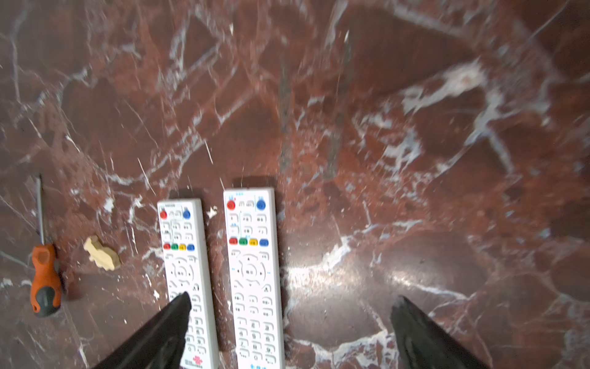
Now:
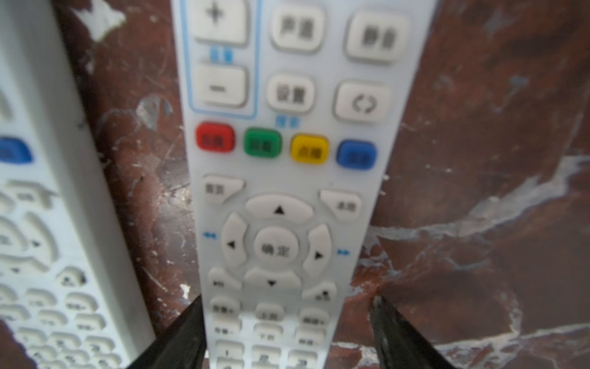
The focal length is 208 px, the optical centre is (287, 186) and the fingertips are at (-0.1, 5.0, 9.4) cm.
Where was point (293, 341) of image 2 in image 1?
[261, 313]
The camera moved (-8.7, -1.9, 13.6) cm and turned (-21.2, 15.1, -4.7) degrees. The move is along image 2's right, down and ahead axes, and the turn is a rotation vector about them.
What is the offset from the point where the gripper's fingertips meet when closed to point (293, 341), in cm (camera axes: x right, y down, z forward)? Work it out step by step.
Same point in image 1: (261, 313)
Lens distortion: small
Corrected for the turn = (261, 313) rotated by (21.2, -15.1, 4.7) degrees = (203, 224)
Disparity in y = 224 − 341 = -117 px
Pixels from centre = 224 − 186 = 38 px
Depth = (focal length × move down − pixels from centre × move ahead) ÷ disparity = (208 × (-1.9) − 38 × 13.6) ÷ (-117) = (-395.2 − 516.8) ÷ (-117) = -912 ÷ (-117) = 7.8 cm
Right of the camera ≈ 0.2 cm
Down from the camera ≈ 5.4 cm
From the fingertips = (right, down, depth) − fingertips = (0.2, 5.4, 7.8) − (-0.1, 5.0, 9.4) = (0.3, 0.4, -1.6) cm
If I closed now, would that point be between the fingertips? yes
